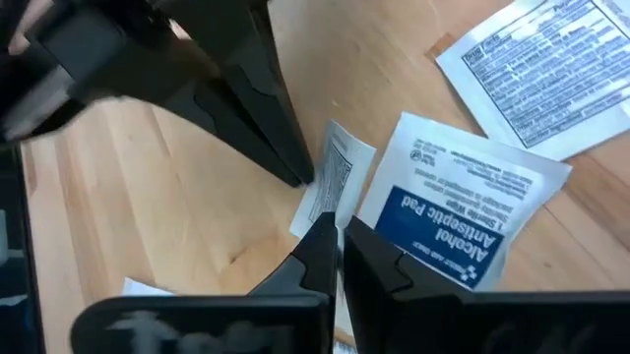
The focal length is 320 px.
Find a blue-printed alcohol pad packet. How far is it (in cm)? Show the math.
Pixel: (460, 187)
Endpoints: (381, 161), (521, 228)
Size in the image = sqrt((521 - 381)^2 + (228 - 161)^2) = 155 px
True size ≈ 4.8 cm
Depth = focal length * true size / size in the image = 320 * 4.8 / 155 = 9.9 cm
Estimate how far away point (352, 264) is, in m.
0.09
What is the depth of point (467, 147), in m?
0.10
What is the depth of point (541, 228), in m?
0.09
